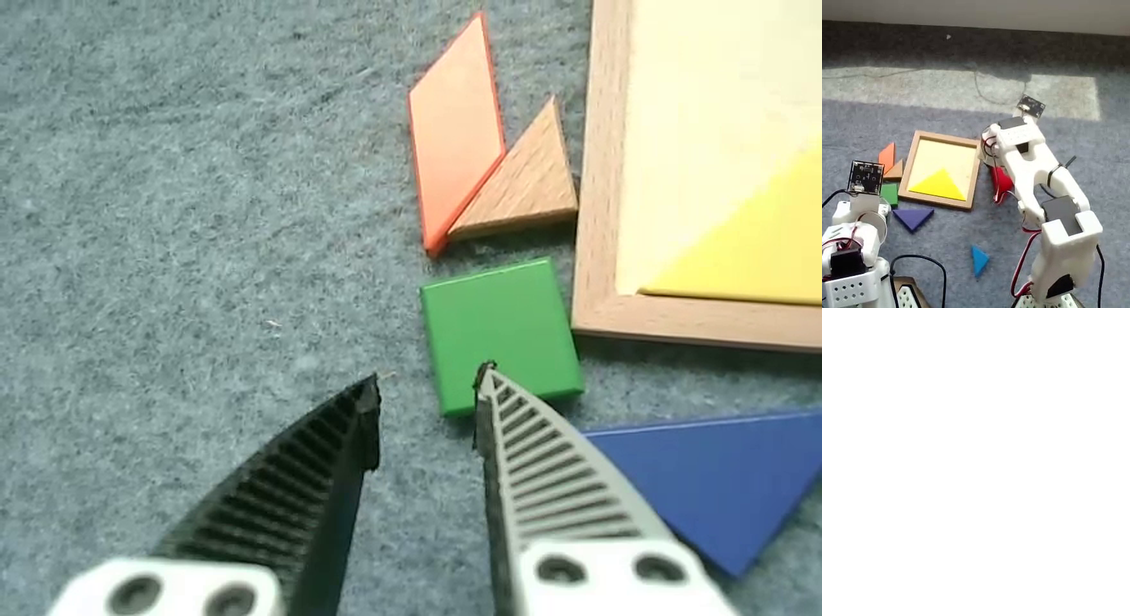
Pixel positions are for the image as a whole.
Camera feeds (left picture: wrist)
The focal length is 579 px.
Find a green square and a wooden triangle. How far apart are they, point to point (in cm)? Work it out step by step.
Green square: at (501, 334), depth ~ 14.5 cm
Wooden triangle: at (526, 180), depth ~ 15.3 cm
Gap across the image ~ 4.1 cm
Depth gap = 15.3 - 14.5 = 0.8 cm
Distance = sqrt(gap across the image**2 + depth gap**2) = sqrt(4.1**2 + 0.8**2) = 4.2 cm
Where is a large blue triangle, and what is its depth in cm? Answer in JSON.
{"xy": [706, 469], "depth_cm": 12.8}
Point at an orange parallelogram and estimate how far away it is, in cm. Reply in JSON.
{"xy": [456, 129], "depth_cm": 16.1}
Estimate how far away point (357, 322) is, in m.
0.164
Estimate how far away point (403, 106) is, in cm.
17.8
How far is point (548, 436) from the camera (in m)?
0.099
